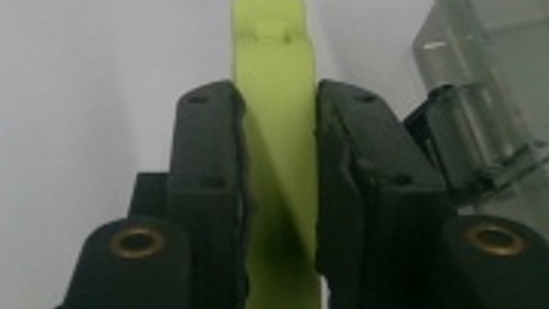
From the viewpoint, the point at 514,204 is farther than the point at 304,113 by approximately 2.1 in.
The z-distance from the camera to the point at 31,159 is 6.8 in.
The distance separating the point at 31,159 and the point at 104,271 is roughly 4.8 in.
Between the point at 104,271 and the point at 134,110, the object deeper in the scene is the point at 134,110.
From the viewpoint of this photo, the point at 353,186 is 3.1 in away.
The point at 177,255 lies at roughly 2.6 in from the camera.
